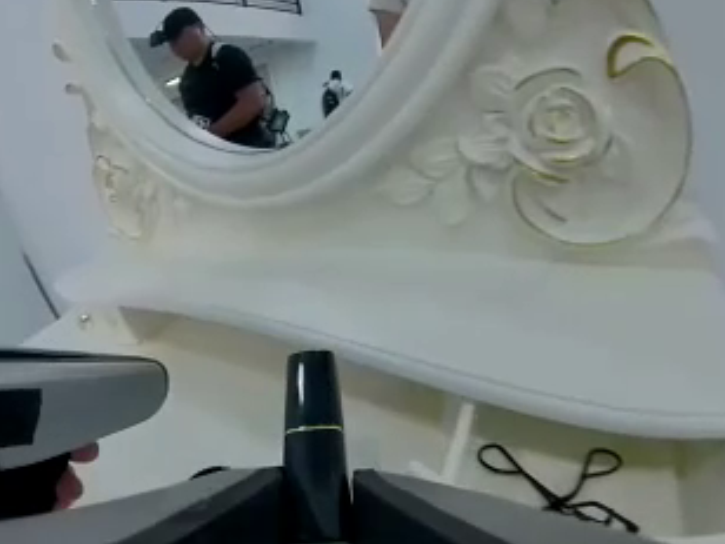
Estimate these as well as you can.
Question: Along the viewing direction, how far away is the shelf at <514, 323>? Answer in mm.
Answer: 183 millimetres

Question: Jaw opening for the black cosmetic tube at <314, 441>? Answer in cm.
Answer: 2.1 centimetres

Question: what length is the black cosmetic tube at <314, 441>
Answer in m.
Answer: 0.066 metres

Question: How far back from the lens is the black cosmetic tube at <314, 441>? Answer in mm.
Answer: 115 millimetres

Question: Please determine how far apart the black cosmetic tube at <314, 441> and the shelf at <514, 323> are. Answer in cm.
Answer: 13.4 centimetres

